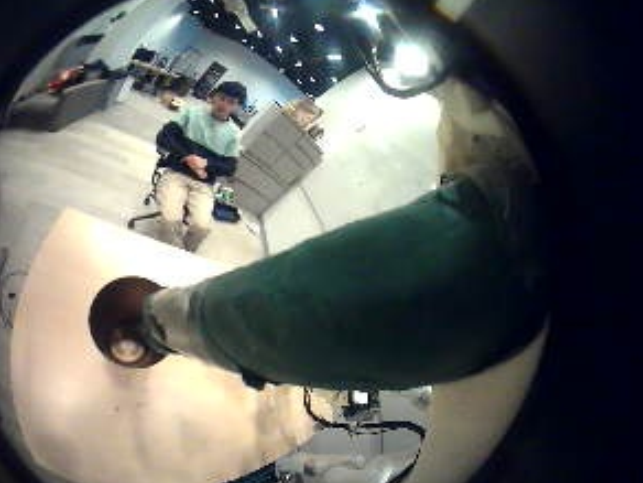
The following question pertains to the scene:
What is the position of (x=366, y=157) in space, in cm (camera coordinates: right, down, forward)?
(54.6, -90.8, 182.6)

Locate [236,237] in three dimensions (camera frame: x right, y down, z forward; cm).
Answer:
(-98.8, -7.8, 179.6)

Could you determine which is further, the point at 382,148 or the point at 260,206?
the point at 260,206

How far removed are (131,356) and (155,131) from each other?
316.3 cm

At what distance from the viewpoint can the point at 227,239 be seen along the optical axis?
5.350 ft

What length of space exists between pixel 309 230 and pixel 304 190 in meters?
0.608

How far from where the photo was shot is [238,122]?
2.203m

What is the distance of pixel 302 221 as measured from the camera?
1952 millimetres

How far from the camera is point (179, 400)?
0.166 meters

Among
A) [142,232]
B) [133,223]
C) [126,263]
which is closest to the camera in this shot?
[126,263]

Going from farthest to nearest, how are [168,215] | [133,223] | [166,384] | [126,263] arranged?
[133,223] → [168,215] → [126,263] → [166,384]

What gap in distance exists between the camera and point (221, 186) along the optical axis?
176.0 cm

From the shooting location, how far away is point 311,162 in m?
2.191

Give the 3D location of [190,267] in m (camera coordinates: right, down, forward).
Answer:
(-0.411, 0.076, 0.407)

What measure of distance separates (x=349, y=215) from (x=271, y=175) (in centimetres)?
114.1

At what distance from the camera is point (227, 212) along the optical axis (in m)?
1.784

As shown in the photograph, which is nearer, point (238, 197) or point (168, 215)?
point (168, 215)

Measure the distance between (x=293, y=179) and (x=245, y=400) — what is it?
2.386 meters

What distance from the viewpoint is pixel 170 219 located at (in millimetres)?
590

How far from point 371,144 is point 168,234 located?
84.39 inches

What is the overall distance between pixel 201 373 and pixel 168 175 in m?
1.065

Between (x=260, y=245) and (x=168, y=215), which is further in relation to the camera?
(x=260, y=245)

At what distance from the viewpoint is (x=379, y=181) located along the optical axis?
1.636 meters
